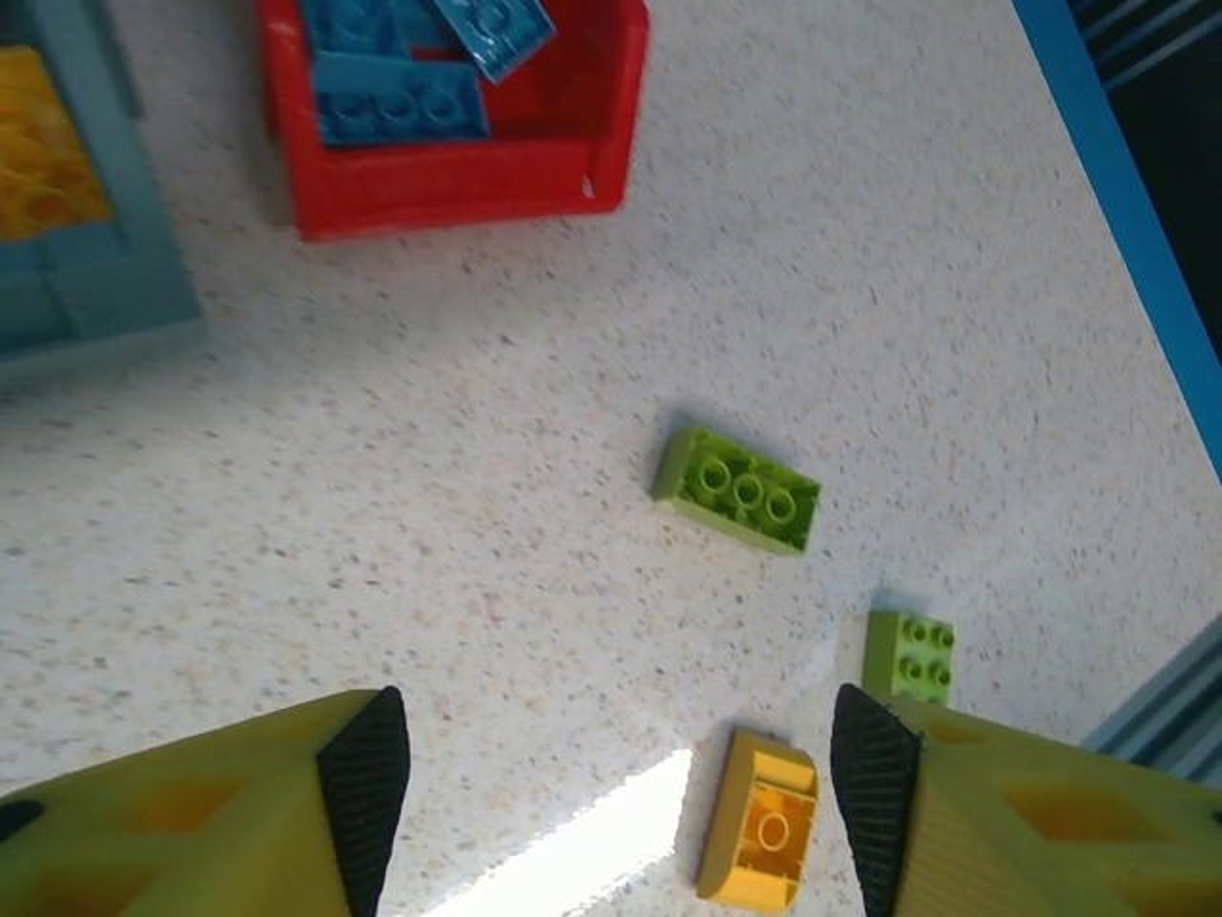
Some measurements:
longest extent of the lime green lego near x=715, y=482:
3 inches.
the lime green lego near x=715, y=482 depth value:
12 inches.
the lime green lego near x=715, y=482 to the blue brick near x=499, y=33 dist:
7 inches.
